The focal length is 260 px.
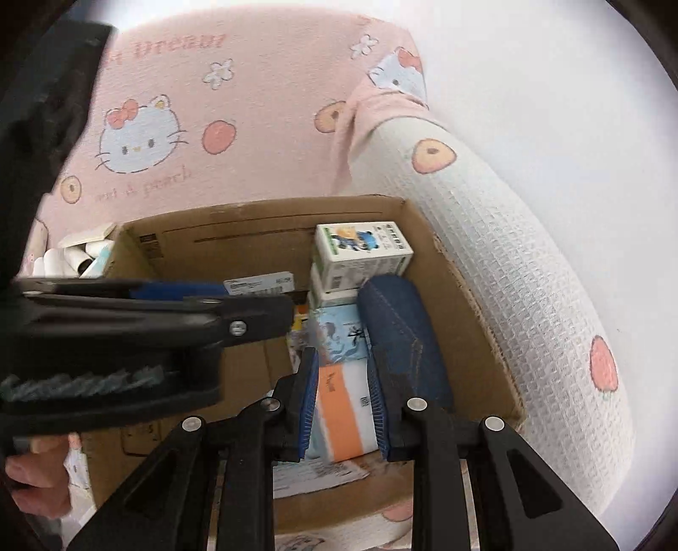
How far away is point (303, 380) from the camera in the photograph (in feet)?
0.294

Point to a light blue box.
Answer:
(339, 335)

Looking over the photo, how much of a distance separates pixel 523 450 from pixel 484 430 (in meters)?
0.015

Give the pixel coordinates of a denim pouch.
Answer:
(403, 331)

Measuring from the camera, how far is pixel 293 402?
0.257 feet

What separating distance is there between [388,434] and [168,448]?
0.064m

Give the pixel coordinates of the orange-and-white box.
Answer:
[343, 407]

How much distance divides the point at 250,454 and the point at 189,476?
0.018 meters

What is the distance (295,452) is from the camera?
6.2 centimetres

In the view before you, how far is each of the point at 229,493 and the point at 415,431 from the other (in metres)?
0.053

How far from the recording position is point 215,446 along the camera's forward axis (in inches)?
2.35

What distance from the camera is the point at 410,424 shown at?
2.64 inches

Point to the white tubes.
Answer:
(72, 259)

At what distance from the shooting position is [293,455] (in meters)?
0.062

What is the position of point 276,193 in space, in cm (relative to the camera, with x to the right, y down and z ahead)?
(-13.8, -19.8, 54.8)

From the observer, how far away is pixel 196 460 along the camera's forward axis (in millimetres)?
50

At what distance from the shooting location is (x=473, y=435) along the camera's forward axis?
0.062m

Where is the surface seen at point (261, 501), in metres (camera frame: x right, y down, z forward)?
(-0.017, 0.048, 0.040)
